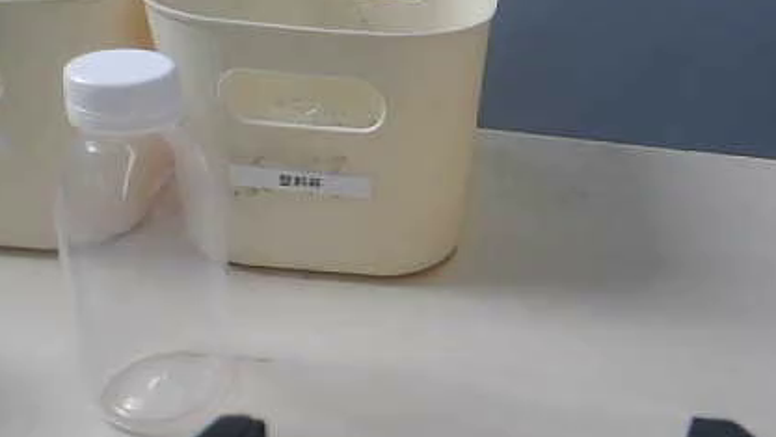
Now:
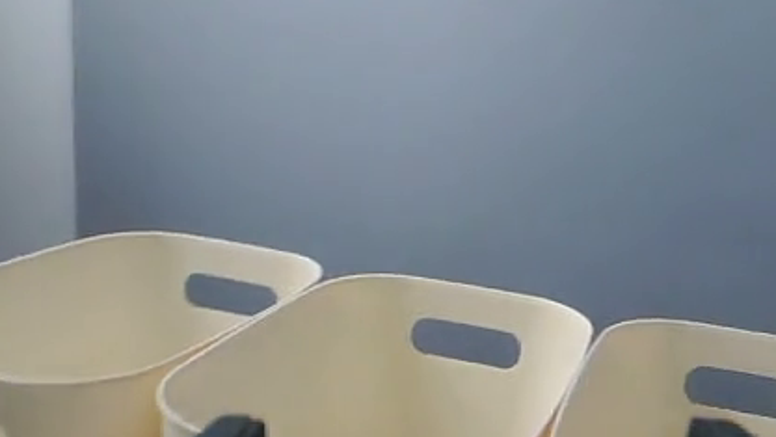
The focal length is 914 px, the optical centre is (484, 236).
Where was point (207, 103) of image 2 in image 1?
out of view
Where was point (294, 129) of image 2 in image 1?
out of view
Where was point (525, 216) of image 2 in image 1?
out of view
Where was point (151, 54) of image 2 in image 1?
out of view
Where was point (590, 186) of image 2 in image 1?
out of view
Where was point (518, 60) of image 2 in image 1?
out of view
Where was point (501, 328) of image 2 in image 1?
out of view
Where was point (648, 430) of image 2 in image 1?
[291, 15]
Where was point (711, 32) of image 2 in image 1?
out of view
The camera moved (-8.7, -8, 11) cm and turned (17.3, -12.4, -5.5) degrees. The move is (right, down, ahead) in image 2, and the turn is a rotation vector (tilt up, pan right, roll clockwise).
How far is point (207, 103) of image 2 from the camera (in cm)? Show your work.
Match in image 1: out of view, so can't triangulate
Depth by eye ≈ 105.3 cm
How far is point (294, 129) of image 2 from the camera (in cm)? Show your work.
Match in image 1: out of view, so can't triangulate
Depth by eye ≈ 101.0 cm
